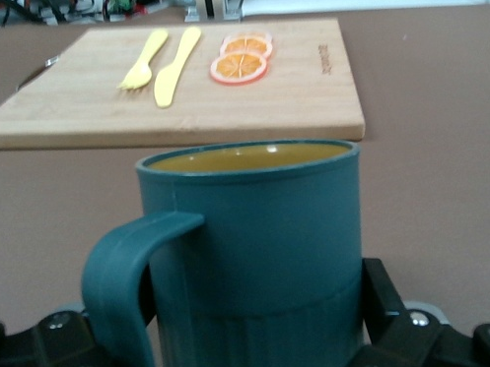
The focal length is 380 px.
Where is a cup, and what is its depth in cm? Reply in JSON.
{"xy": [246, 232], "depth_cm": 10.2}
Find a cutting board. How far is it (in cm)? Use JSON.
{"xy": [74, 107], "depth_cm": 34.2}
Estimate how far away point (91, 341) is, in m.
0.096
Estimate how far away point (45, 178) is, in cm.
28.8
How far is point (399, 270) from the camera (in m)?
0.209
